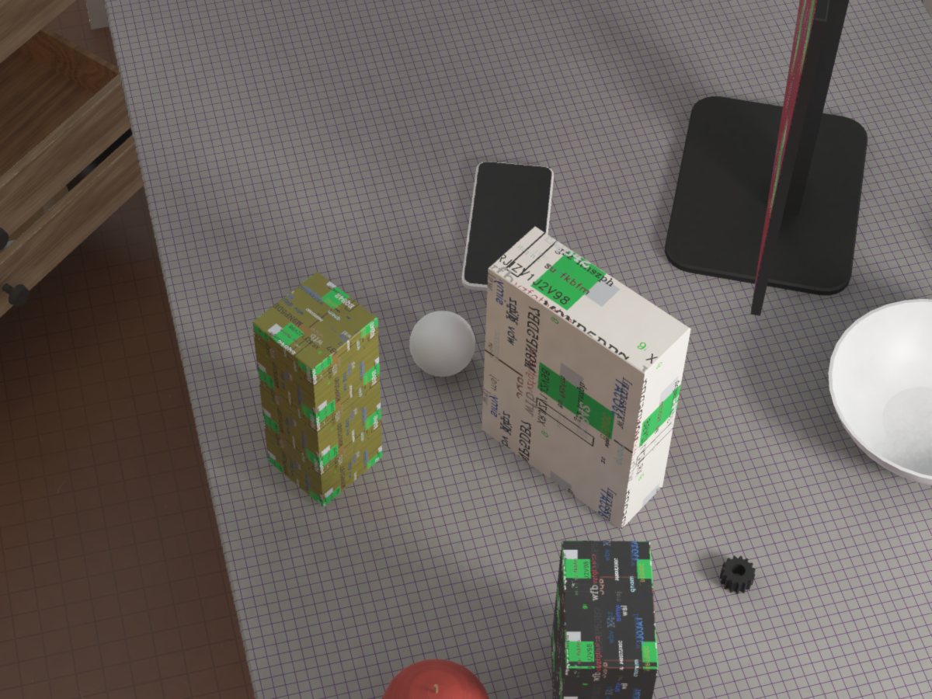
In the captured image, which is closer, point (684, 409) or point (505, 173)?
point (684, 409)

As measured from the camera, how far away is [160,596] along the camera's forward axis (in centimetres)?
225.4

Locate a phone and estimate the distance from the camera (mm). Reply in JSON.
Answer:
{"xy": [503, 214], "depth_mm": 1798}

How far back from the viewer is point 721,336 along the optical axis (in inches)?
68.04

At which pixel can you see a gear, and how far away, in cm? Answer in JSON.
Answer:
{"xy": [734, 579], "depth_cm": 156.3}

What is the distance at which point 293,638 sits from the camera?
1.542 m

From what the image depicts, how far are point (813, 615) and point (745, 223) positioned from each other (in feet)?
1.323

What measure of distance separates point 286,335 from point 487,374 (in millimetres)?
196

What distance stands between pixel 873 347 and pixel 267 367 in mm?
534

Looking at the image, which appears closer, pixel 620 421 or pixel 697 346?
pixel 620 421

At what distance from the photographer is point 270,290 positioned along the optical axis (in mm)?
1751

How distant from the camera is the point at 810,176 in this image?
1.830m

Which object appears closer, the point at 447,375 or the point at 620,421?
the point at 620,421

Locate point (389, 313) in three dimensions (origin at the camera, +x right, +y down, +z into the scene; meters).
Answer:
(-0.068, -0.032, 1.738)

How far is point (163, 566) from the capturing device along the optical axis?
227.8cm

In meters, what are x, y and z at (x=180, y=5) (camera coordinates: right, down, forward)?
(-0.288, -0.347, 1.967)

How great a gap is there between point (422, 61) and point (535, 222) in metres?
0.239

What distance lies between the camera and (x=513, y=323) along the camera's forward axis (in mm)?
1515

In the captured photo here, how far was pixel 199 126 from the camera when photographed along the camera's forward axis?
6.130ft
